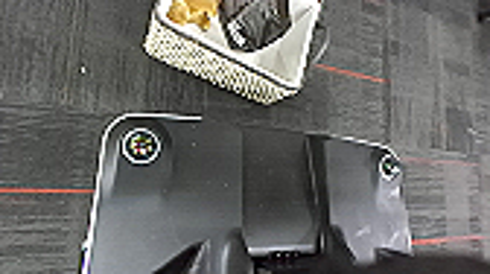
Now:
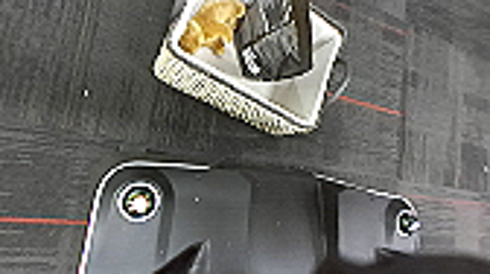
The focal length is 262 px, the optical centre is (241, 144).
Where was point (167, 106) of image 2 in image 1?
[161, 80]
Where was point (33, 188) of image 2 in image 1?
[41, 160]
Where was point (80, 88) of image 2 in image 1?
[77, 67]
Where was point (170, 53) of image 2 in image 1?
[159, 24]
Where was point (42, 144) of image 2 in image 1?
[45, 119]
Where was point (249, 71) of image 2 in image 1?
[234, 42]
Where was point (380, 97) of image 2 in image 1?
[363, 66]
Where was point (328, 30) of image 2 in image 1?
[306, 0]
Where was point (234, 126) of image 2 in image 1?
[226, 97]
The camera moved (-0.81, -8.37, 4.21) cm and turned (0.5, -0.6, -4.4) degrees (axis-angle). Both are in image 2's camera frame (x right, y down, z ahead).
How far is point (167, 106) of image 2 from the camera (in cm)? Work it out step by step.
In image 1: (161, 80)
Lens distortion: small
Without the rotation = (161, 80) rotated by (-0.5, 0.6, 4.4) degrees = (169, 77)
Shift in y = 77 − 106 = -29 px
Pixels from centre = 77 − 144 = -67 px
Depth = (focal length × move down − pixels from centre × move ahead) / shift = (262 × (-8.37) − (-67) × 4.21) / (-29) = (-2192.94 − (-282.07)) / (-29) = -1910.87 / (-29) = 65.9 cm
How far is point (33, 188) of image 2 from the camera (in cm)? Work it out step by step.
In image 1: (41, 160)
Lens distortion: small
Without the rotation = (41, 160) rotated by (-0.5, 0.6, 4.4) degrees = (45, 147)
Shift in y = 147 − 188 = -41 px
Pixels from centre = 147 − 144 = 3 px
Depth = (focal length × move down − pixels from centre × move ahead) / shift = (262 × (-8.37) − 3 × 4.21) / (-41) = (-2192.94 − 12.63) / (-41) = -2205.57 / (-41) = 53.8 cm
